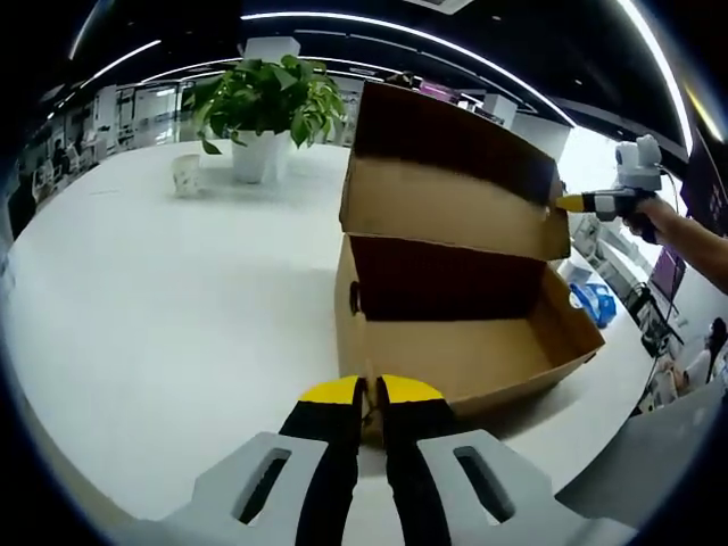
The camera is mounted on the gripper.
**Is point (296,432) more remote from the camera than the brown cardboard lid at (455,171)? Yes or no?**
no

**Is point (360,469) more remote from the camera than point (473,265)? Yes or no?**
no

**Is point (279,240) more remote from the camera than point (344,356)? Yes or no?**
yes

**Is point (340,370) more remote from the camera than point (380,332)? Yes or no?**
no

**So how far is the brown cardboard lid at (455,171) from point (360,469) in inches? A rough figure will do. Spell it out.**
twelve inches

